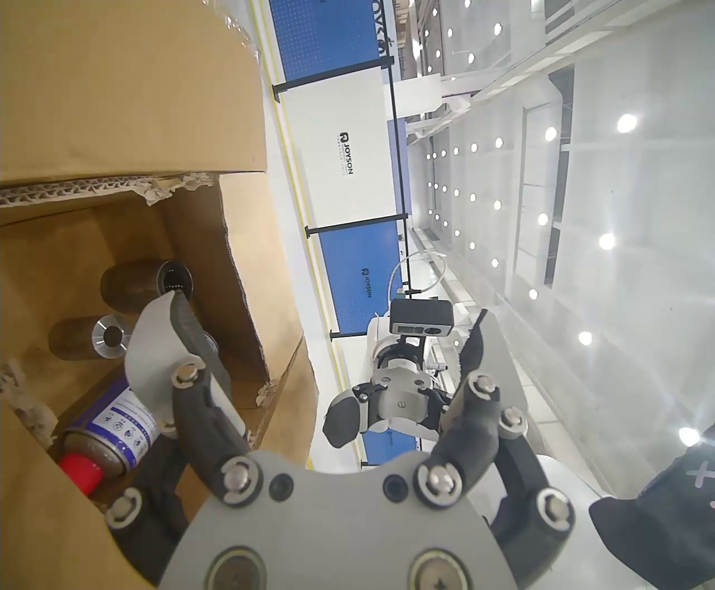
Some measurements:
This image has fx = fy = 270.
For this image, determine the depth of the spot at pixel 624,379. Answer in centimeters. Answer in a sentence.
The spot at pixel 624,379 appears at a camera distance of 393.5 cm.
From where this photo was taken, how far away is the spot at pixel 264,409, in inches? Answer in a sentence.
The depth of the spot at pixel 264,409 is 10.5 in.
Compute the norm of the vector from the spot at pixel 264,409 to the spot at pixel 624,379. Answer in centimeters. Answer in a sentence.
A string stretched from the spot at pixel 264,409 to the spot at pixel 624,379 would measure 597.6 cm.
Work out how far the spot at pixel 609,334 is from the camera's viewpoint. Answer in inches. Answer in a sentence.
The range from the camera to the spot at pixel 609,334 is 159.9 in.
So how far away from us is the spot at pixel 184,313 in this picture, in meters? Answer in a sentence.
The depth of the spot at pixel 184,313 is 0.099 m.
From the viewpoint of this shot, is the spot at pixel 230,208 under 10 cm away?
No.
